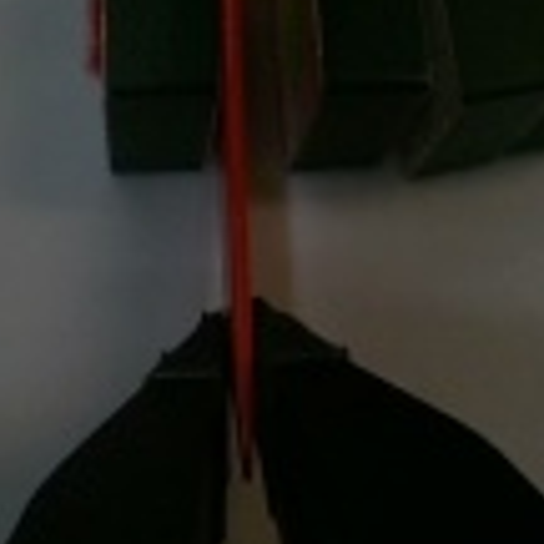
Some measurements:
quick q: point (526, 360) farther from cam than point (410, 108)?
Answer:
yes
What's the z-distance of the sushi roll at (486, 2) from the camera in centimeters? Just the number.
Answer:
13.9
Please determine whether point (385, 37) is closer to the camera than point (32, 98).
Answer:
yes
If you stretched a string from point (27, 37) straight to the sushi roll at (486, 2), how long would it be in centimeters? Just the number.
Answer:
9.3
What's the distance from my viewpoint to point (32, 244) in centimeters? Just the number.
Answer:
15.5
